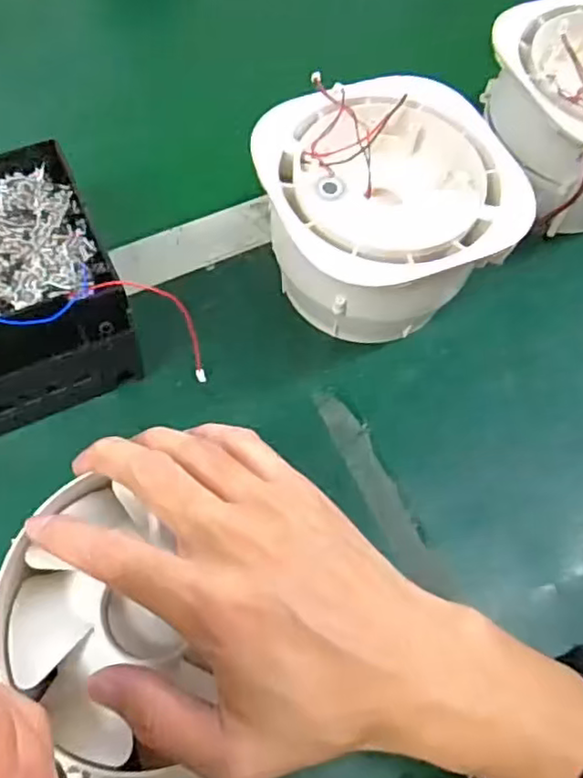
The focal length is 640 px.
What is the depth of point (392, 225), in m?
0.343
